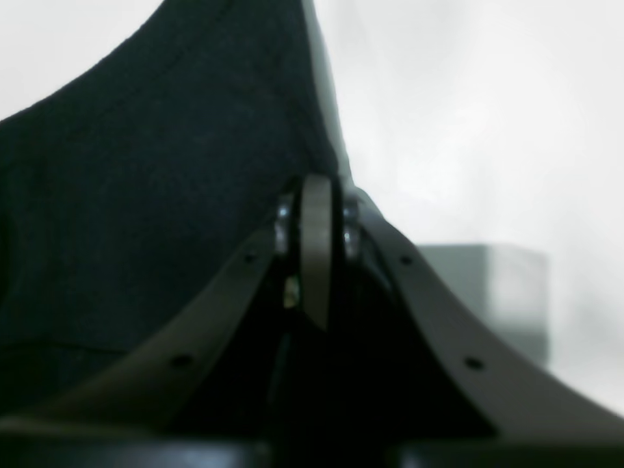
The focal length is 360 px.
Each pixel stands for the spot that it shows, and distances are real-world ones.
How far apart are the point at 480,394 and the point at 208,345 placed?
0.144ft

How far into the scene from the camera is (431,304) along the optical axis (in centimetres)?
7.0

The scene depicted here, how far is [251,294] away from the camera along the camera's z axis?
0.08 metres

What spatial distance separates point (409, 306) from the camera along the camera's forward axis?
0.228ft

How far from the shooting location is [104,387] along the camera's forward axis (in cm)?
5.3

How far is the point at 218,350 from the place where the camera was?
0.06m

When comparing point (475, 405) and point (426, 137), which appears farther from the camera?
point (426, 137)

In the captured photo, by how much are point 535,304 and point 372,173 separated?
0.09 m

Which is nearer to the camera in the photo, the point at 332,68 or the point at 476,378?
the point at 476,378

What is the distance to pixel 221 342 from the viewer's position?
6.3 centimetres

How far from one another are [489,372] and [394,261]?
34 millimetres

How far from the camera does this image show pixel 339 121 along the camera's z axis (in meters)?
0.16

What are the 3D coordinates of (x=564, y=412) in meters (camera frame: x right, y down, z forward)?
(0.034, 0.024, 0.046)

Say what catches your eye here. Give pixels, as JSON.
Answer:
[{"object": "grey box", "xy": [494, 293]}, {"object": "black cloth", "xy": [136, 195]}]

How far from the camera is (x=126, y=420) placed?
47mm

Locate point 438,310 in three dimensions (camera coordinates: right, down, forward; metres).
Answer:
(0.025, 0.015, 0.068)

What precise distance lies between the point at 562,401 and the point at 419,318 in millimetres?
25
